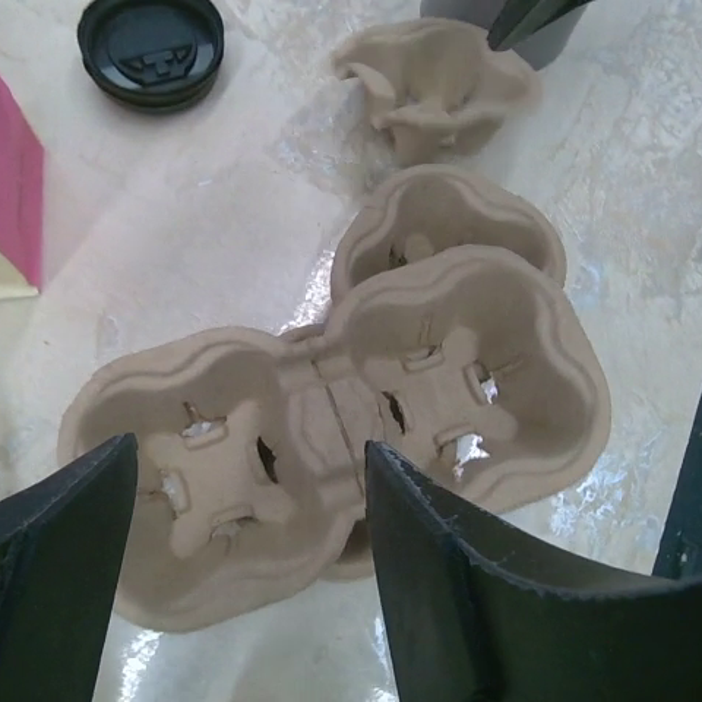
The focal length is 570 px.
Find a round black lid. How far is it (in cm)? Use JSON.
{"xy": [151, 51], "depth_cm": 37.4}
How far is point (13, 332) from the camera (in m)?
0.342
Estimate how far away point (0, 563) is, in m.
0.074
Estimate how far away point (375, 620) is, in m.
0.296
